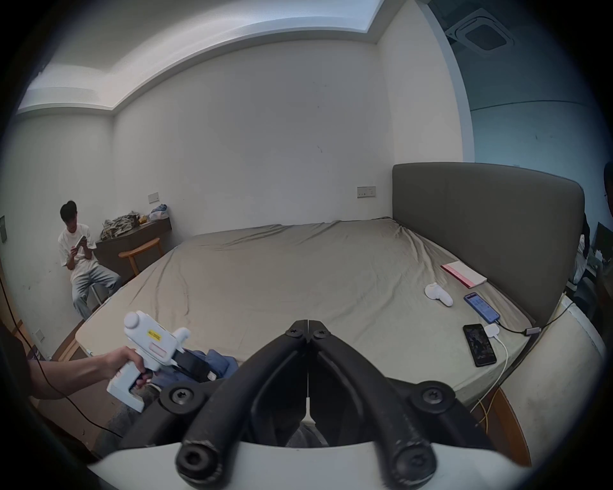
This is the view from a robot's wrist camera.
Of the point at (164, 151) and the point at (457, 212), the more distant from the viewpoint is the point at (164, 151).
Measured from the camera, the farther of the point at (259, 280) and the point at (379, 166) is the point at (379, 166).
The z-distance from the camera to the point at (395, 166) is 134 cm.
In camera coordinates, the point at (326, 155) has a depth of 141 cm.
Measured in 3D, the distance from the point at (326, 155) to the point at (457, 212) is 110 cm.
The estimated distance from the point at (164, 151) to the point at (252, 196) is 112 cm.
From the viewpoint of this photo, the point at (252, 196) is 154 cm away.
